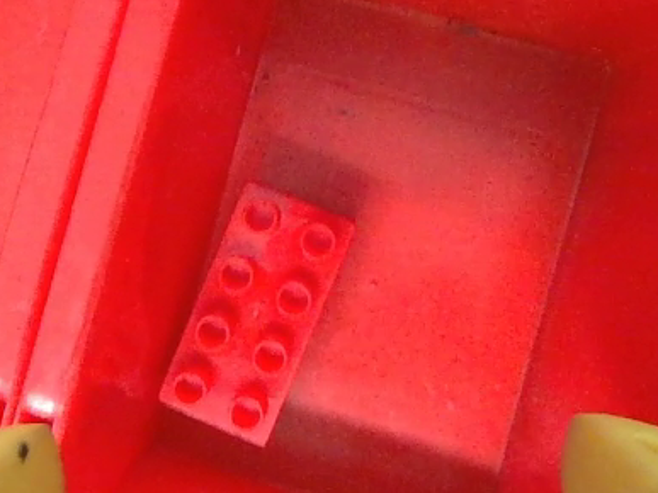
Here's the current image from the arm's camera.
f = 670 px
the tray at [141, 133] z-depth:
12 cm
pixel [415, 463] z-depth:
20 cm
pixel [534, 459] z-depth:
17 cm
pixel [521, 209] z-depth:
19 cm
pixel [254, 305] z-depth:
17 cm
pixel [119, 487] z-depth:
17 cm
